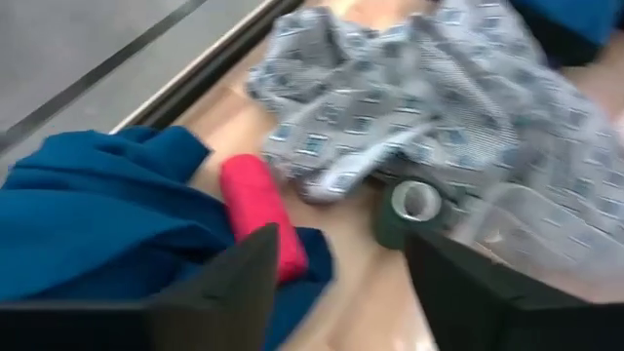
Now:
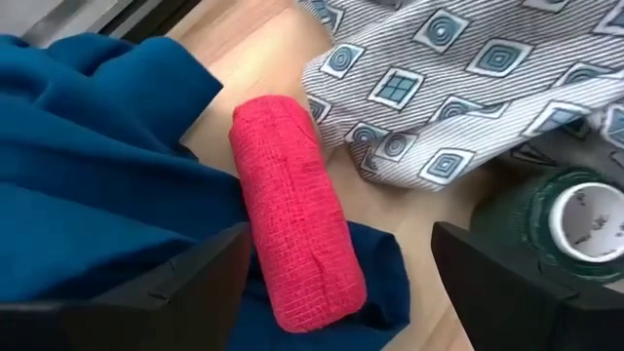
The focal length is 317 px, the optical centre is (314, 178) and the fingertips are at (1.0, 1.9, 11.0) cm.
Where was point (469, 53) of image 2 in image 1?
[345, 123]
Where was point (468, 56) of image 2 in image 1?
[345, 124]
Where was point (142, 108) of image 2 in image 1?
[166, 163]
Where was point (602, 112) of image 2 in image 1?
[408, 146]
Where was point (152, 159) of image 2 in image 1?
[178, 184]
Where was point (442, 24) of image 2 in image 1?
[329, 110]
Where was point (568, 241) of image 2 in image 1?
[410, 213]
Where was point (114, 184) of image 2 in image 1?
[156, 197]
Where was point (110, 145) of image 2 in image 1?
[155, 176]
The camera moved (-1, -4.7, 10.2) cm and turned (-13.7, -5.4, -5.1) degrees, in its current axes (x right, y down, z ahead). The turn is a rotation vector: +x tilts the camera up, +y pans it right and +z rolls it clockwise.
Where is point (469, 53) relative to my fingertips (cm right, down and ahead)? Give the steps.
Same point in image 1: (345, 123)
Lens distortion: small
With the camera's turn undone = (345, 123) rotated by (13.7, 5.4, 5.1) degrees = (388, 43)
Parallax in x = 388 - 469 = -81 px
Pixels from centre = 388 - 314 = 74 px
Depth = (focal length · move right - pixels from centre · move ahead) / parallax = (317 · (-1) - 74 · 10.2) / (-81) = (-317 - 754.8) / (-81) = -1071.8 / (-81) = 13.2 cm
Right of the camera = (x - centre x) · depth / focal length = (469 - 314) · 13.2 / 317 = 6.5 cm
Down from the camera = (y - centre y) · depth / focal length = (53 - 178) · 13.2 / 317 = -5.2 cm
From the fingertips = (right, down, depth) - fingertips = (6.5, -5.2, 13.2) - (1.0, 1.9, 11.0) = (5.5, -7.1, 2.2) cm
Between the fingers? no
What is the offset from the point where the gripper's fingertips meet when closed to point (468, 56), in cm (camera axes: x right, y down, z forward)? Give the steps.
Same point in image 1: (345, 124)
Lens distortion: small
With the camera's turn undone = (345, 124) rotated by (13.7, 5.4, 5.1) degrees = (388, 44)
Parallax in x = 388 - 468 = -80 px
Pixels from centre = 388 - 314 = 74 px
Depth = (focal length · move right - pixels from centre · move ahead) / parallax = (317 · (-1) - 74 · 10.2) / (-80) = (-317 - 754.8) / (-80) = -1071.8 / (-80) = 13.4 cm
Right of the camera = (x - centre x) · depth / focal length = (468 - 314) · 13.4 / 317 = 6.5 cm
Down from the camera = (y - centre y) · depth / focal length = (56 - 178) · 13.4 / 317 = -5.2 cm
From the fingertips = (right, down, depth) - fingertips = (6.5, -5.2, 13.4) - (1.0, 1.9, 11.0) = (5.5, -7.1, 2.4) cm
Between the fingers? no
